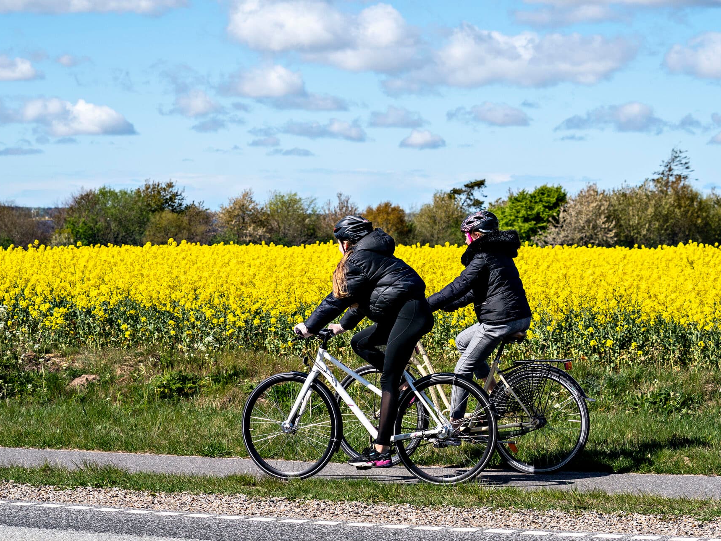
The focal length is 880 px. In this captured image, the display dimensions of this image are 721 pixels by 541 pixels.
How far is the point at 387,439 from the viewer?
274 inches

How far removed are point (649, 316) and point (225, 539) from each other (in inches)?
346

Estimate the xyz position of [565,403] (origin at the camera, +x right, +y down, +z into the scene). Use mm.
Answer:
(1696, 1099, 7326)

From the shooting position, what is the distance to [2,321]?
14.7m

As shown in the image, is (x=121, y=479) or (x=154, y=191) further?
(x=154, y=191)

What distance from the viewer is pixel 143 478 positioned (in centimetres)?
721

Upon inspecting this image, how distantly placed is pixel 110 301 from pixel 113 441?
257 inches

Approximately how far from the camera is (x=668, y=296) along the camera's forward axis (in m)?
13.2

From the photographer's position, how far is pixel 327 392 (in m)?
7.08

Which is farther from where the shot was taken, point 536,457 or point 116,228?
point 116,228

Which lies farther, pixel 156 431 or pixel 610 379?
pixel 610 379

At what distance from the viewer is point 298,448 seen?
7.31m

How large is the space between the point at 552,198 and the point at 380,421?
178ft

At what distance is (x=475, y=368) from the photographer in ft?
24.2

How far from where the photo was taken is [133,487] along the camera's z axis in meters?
6.98

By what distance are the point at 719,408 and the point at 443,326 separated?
4.19 meters

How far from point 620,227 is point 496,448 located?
5036cm

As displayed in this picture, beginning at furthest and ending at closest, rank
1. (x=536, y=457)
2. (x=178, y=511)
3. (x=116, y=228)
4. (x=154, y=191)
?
(x=154, y=191) → (x=116, y=228) → (x=536, y=457) → (x=178, y=511)

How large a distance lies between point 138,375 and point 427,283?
17.5 ft

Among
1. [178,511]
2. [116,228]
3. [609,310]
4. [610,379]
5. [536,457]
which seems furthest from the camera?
[116,228]

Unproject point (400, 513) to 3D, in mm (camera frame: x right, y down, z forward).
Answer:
(283, 1702, 6194)

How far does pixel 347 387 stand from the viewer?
7348mm

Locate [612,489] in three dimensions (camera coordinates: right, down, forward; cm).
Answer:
(194, 169, 682)
